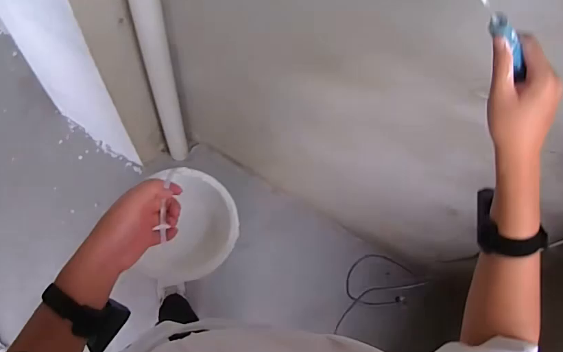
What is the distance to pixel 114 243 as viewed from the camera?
1.369ft

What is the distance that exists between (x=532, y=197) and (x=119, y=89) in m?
1.053

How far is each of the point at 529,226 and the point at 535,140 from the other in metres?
0.093

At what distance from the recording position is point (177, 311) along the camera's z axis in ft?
4.267

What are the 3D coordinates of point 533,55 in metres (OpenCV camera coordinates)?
(0.247, -0.106, 0.342)

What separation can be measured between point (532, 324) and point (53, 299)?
0.527 m

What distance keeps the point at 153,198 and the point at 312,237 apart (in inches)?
47.36

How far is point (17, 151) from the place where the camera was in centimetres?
149.5

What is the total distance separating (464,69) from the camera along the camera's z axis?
656 millimetres

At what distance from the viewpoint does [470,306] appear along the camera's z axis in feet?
1.447

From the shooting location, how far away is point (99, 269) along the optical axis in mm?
407

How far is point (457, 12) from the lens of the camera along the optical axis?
22.09 inches

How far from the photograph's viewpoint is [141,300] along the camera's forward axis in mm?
1233

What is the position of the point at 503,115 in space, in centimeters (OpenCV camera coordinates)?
(21.9, -5.3, 36.9)

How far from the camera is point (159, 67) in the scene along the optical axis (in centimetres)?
109.2

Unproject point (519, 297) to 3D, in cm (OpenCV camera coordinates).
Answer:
(26.8, 14.0, 40.4)
